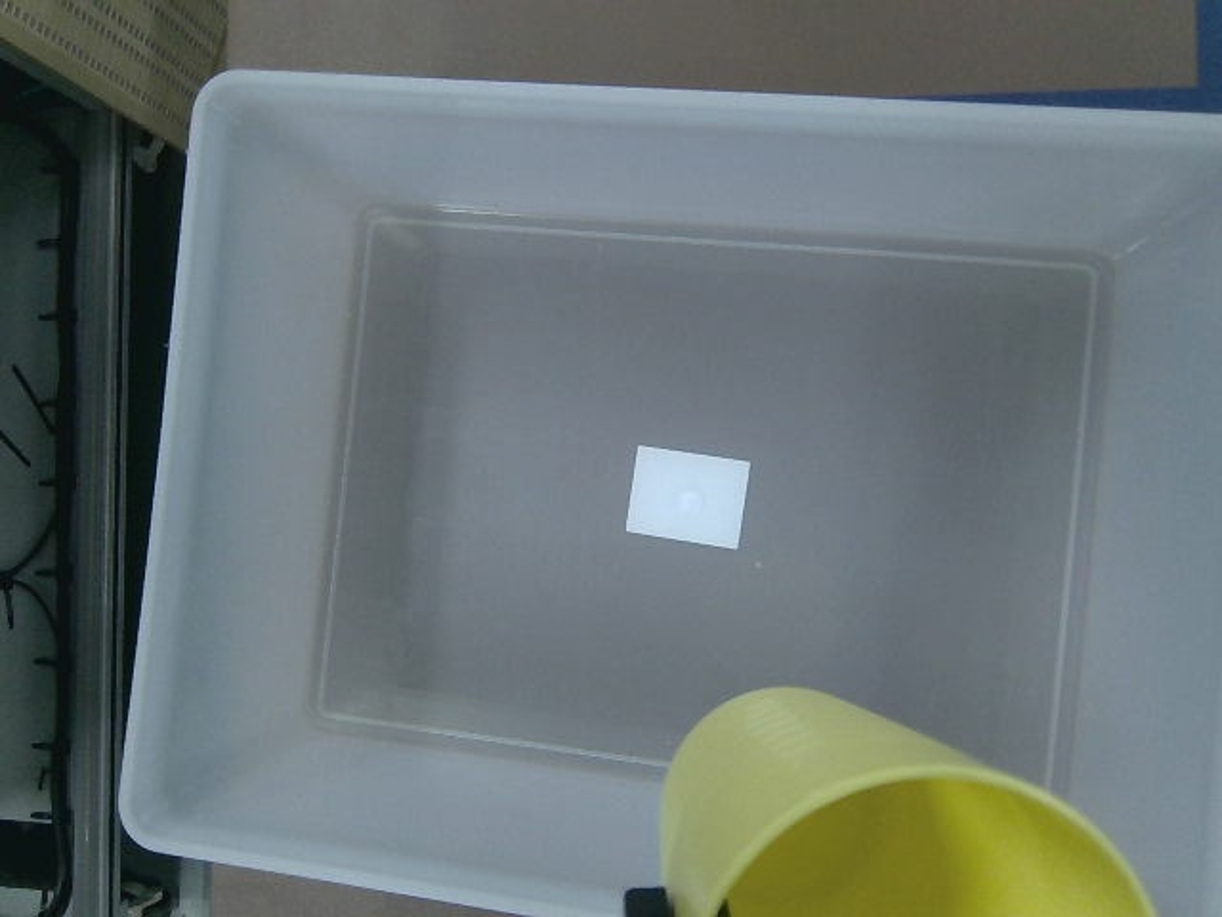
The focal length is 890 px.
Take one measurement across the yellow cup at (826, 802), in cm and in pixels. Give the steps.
True size ~ 8.5 cm
Edge pixels: (663, 802), (1060, 802)
Size in the image = 1060 - 663 = 397 px
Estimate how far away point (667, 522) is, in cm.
35.5
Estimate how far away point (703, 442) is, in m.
0.354
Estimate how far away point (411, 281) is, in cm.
37.2
